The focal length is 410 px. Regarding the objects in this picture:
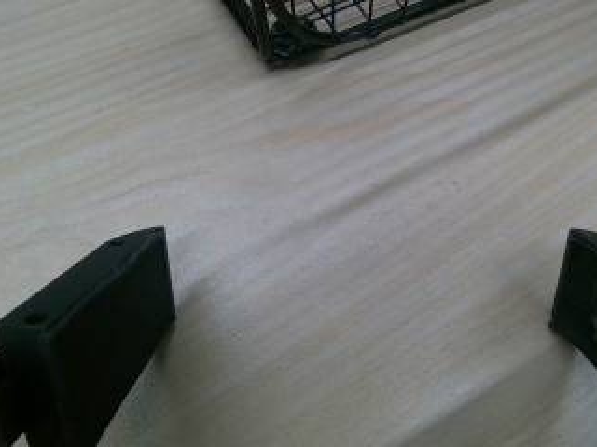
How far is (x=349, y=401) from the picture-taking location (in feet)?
0.305

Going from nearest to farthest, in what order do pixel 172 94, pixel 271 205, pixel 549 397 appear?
pixel 549 397
pixel 271 205
pixel 172 94

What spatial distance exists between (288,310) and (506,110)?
0.093m

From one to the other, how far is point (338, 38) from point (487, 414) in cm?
11.9

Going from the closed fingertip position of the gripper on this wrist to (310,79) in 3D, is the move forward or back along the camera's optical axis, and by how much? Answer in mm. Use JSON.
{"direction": "forward", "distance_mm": 25}

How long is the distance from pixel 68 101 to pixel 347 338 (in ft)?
0.398

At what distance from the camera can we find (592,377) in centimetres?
9.0

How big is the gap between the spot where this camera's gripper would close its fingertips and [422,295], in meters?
0.021

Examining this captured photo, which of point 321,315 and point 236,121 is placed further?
point 236,121

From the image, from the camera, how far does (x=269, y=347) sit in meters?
0.100

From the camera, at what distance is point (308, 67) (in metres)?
0.140

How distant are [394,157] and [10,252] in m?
0.113

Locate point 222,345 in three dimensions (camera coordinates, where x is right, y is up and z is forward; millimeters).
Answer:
(-18, -30, 101)

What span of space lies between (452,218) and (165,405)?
87mm

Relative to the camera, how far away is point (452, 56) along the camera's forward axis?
137 millimetres

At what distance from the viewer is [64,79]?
14.7cm

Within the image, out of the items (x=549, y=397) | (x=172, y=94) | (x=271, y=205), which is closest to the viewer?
(x=549, y=397)

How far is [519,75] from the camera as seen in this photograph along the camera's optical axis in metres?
0.131

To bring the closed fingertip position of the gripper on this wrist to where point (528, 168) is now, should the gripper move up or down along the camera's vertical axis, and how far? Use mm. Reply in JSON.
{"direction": "up", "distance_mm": 24}

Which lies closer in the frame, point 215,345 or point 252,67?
point 215,345

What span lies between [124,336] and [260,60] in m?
0.105

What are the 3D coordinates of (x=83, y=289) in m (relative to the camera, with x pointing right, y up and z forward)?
(-0.034, -0.010, 0.066)

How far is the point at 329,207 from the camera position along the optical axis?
0.115m

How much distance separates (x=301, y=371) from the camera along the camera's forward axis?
0.097 meters

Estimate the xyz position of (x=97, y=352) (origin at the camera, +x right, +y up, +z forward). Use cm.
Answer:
(-3.2, -2.1, 6.7)

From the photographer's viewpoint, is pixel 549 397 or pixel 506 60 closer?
pixel 549 397

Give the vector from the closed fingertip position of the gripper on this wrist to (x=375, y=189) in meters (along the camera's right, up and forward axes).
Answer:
(0.005, 0.018, 0.004)
